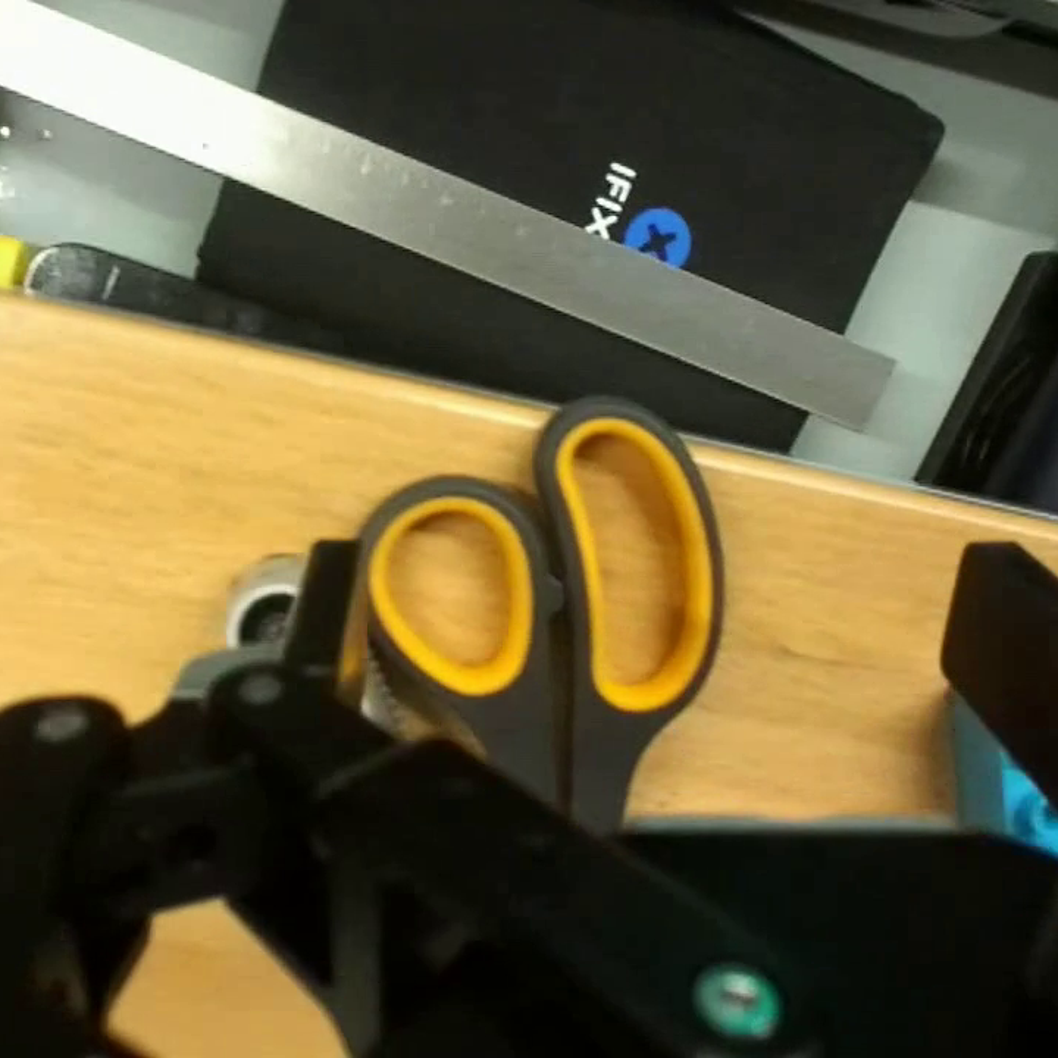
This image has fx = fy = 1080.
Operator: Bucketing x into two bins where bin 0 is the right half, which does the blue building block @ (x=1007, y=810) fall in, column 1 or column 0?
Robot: Column 0.
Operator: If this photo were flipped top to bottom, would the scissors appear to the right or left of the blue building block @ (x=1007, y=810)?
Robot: Left.
